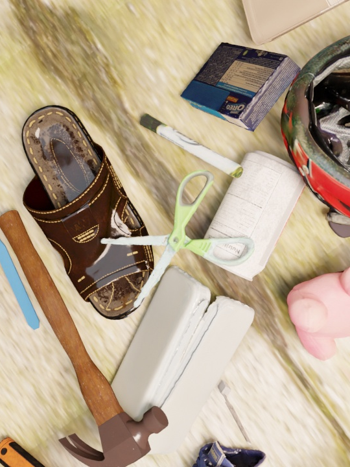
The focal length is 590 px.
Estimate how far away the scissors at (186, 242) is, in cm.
65.1
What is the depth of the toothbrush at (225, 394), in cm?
64.2
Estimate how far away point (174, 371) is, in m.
0.65
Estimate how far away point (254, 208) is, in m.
0.65
